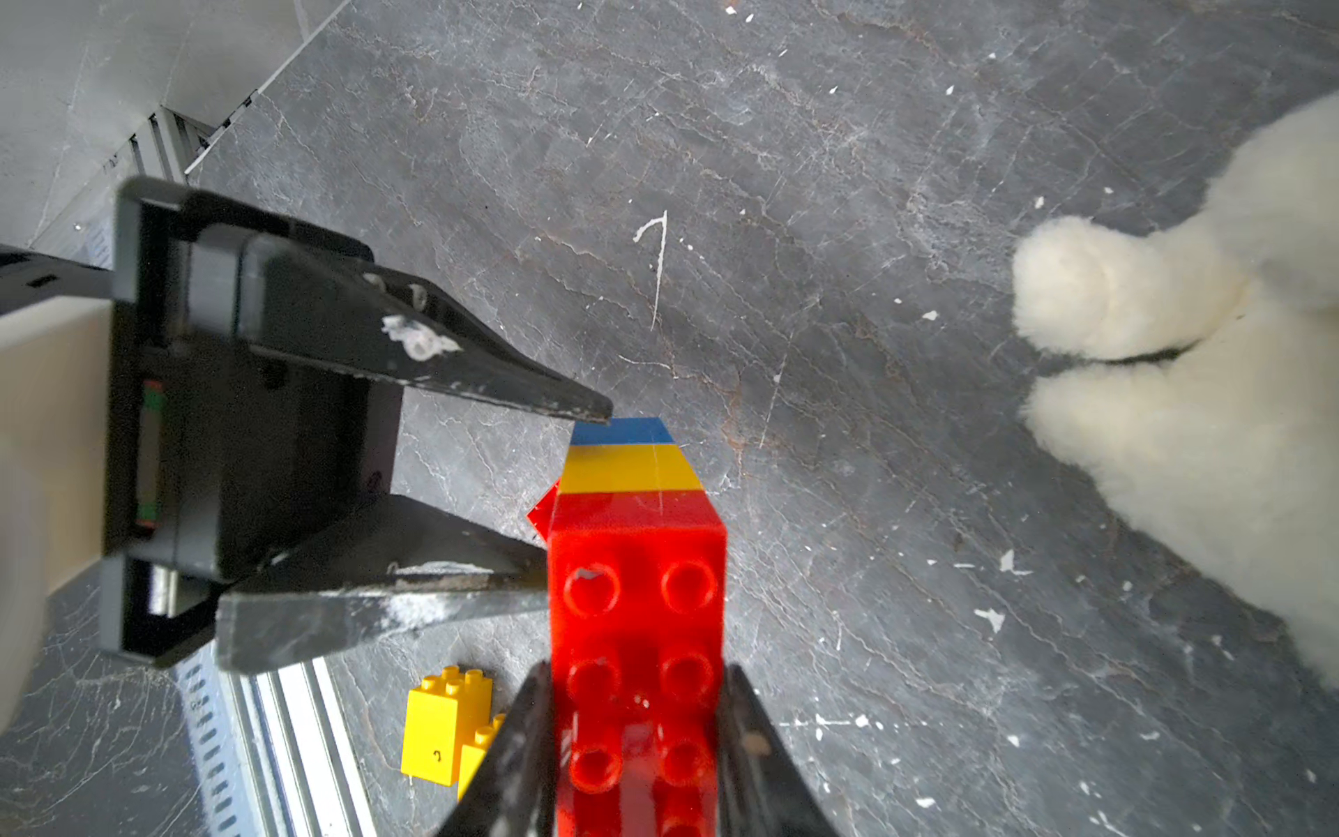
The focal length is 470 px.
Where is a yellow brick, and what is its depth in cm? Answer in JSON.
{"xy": [448, 710], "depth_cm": 24.5}
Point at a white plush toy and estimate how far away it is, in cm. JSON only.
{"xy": [1201, 437], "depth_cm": 15.1}
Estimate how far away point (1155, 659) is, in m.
0.189
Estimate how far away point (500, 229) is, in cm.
31.8
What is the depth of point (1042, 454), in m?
0.209
